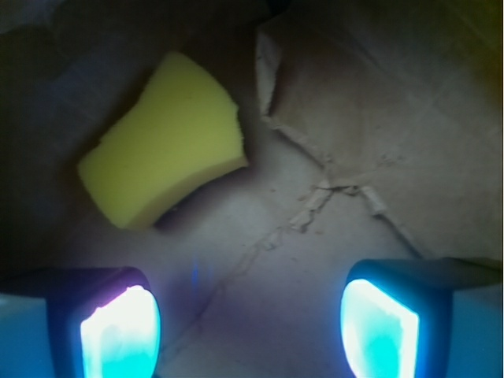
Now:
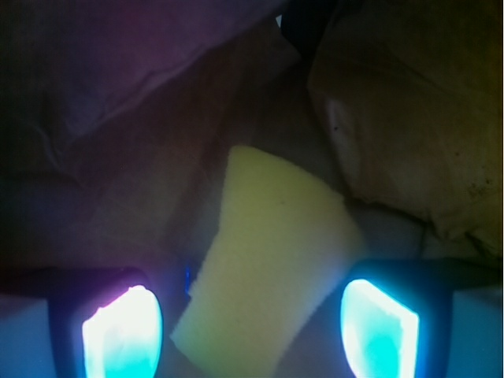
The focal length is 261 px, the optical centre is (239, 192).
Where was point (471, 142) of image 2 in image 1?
[395, 120]
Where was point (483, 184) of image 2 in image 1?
[394, 158]
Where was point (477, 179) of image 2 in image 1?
[389, 153]
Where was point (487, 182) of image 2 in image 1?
[399, 158]
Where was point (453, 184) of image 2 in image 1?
[363, 150]
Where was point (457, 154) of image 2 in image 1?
[377, 127]
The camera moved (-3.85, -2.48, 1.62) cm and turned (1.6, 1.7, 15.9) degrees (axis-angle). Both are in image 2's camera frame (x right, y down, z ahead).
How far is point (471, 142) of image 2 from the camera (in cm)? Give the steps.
In image 1: (395, 120)
Lens distortion: too large to triangulate
Depth ≈ 9.4 cm
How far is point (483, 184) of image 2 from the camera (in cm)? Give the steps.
In image 1: (394, 158)
Lens distortion: too large to triangulate
Depth ≈ 9.1 cm
